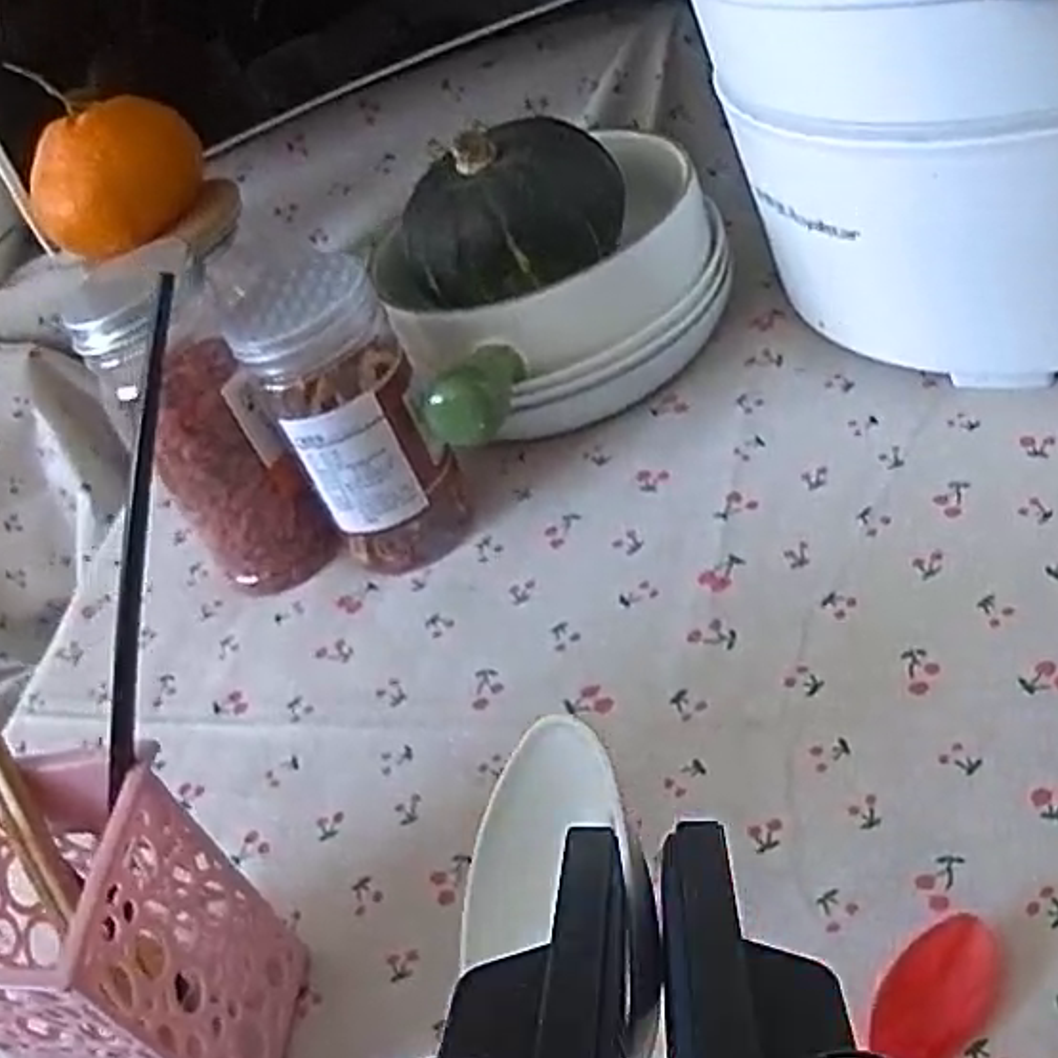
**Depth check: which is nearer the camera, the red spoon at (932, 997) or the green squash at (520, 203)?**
The red spoon sits closer.

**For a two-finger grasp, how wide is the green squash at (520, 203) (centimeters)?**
Just about 9.8 cm.

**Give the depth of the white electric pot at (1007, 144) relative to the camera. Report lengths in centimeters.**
35.7 cm.

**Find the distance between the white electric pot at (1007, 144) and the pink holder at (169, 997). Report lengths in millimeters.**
Around 359 mm, point to point.

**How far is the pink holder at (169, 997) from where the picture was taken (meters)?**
Its depth is about 0.276 m.

